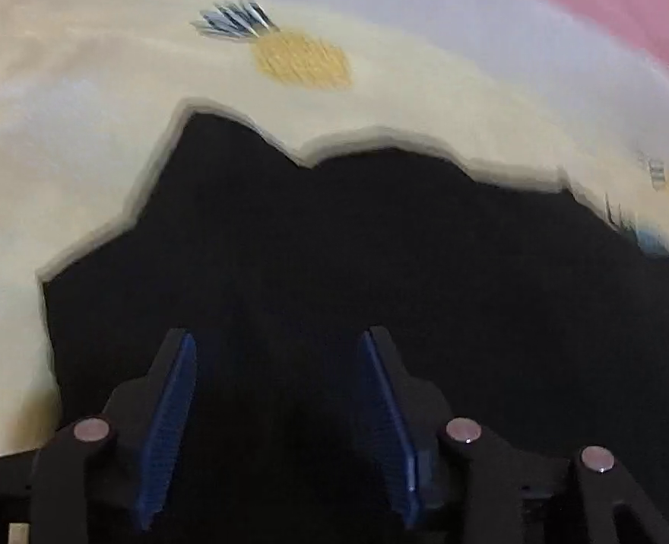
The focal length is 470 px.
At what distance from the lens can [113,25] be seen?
413mm

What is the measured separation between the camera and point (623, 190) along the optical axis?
53.9 cm

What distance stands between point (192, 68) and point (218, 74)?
2.6cm

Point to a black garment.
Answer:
[394, 273]

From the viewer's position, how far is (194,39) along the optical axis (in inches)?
17.07

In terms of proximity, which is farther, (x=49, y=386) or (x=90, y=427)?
(x=49, y=386)

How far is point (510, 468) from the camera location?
0.237 feet

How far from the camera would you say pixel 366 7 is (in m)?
0.537

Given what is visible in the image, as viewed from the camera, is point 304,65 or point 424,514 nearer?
point 424,514

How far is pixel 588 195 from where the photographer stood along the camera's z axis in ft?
1.633

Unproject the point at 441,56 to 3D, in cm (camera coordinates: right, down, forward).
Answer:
(14.7, -27.6, 55.7)

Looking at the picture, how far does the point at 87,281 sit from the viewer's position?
0.217m

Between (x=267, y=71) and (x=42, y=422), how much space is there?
1.246 feet

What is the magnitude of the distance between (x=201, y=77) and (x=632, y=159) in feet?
2.067

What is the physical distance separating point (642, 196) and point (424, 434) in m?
0.639

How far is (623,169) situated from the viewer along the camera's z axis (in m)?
0.575

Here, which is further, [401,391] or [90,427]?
[401,391]

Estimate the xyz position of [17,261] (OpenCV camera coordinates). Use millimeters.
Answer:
(-189, -1, 235)
